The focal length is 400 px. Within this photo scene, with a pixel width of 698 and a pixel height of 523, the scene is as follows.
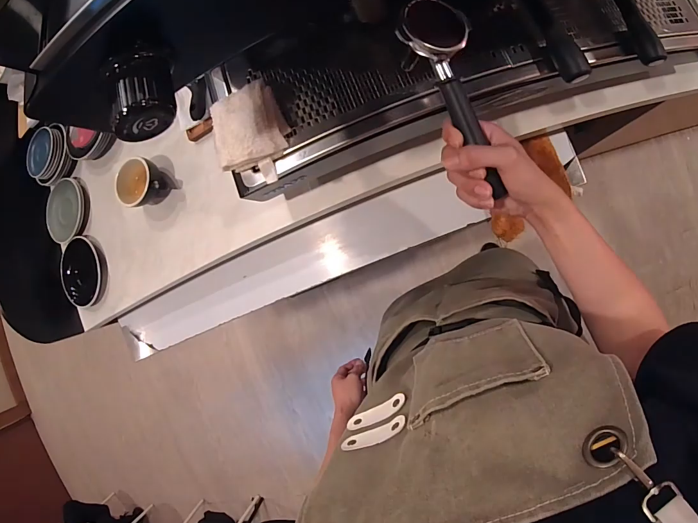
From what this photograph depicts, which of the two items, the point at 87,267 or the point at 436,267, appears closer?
the point at 87,267

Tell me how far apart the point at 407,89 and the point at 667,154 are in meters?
1.441

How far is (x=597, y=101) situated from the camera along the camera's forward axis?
1.576 ft

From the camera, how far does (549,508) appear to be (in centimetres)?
15.7

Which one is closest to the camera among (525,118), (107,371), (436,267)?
(525,118)

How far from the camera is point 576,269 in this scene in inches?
14.55

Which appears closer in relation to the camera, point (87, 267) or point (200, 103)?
point (200, 103)

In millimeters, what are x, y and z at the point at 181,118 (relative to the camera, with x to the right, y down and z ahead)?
(-296, -254, 620)

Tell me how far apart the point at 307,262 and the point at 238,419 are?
1269 millimetres

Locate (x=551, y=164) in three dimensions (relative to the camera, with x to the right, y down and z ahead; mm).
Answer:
(322, -163, 564)

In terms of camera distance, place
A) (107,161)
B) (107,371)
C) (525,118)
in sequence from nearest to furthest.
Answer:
(525,118) < (107,161) < (107,371)

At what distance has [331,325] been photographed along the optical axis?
1526 millimetres

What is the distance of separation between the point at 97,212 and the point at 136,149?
165 millimetres

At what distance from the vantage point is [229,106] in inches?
17.51

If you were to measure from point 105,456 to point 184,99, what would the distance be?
2.374 m

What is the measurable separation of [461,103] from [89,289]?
2.521 feet

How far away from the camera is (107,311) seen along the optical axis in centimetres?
71.4

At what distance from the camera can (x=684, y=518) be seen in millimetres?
110

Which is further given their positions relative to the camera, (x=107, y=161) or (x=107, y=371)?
(x=107, y=371)

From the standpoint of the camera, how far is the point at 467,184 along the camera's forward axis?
37.3 centimetres

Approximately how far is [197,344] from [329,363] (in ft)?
2.095

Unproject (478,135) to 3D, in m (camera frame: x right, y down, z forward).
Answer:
(0.126, -0.128, 0.366)

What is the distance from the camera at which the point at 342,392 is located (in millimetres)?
681
